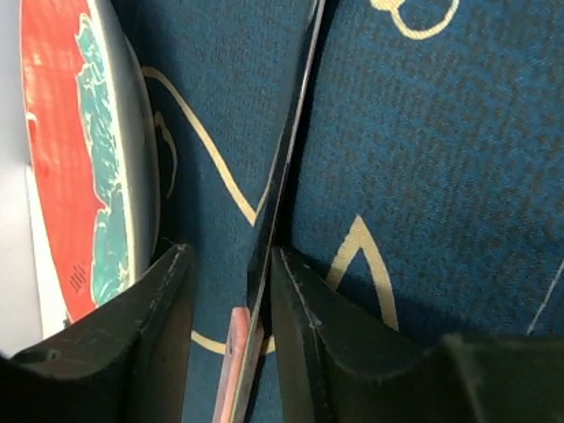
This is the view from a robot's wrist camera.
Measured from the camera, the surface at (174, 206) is 0.205 m away.
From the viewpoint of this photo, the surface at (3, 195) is 0.563 m away.
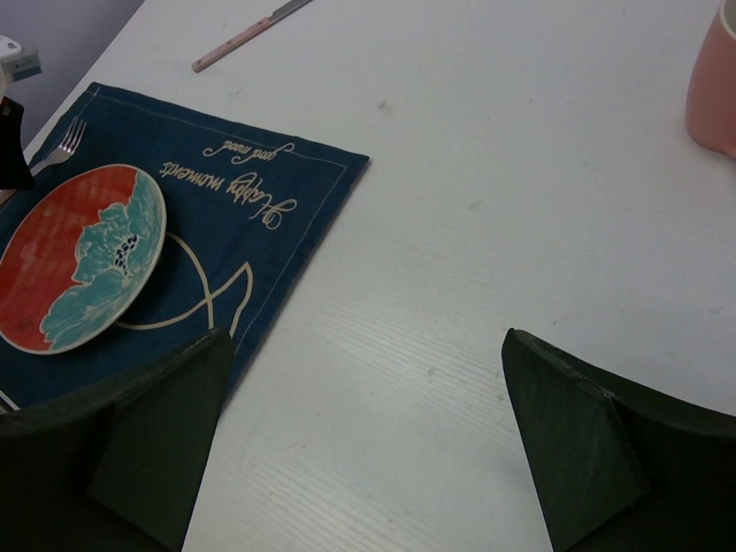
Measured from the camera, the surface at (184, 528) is 0.113 m away.
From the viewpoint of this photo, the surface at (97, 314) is 0.437 m away.
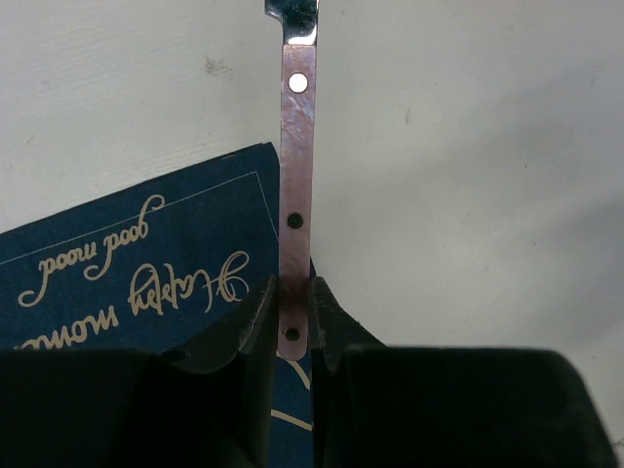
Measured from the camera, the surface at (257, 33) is 0.276 m away.
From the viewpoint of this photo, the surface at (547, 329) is 0.346 m away.
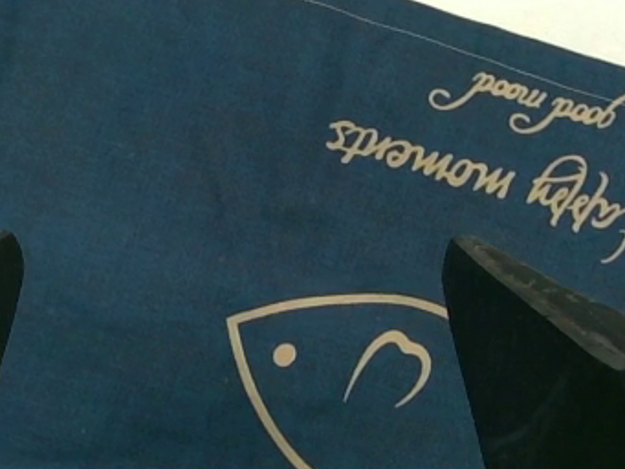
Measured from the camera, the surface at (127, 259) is 0.348 m away.
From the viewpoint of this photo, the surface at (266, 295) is 0.354 m away.
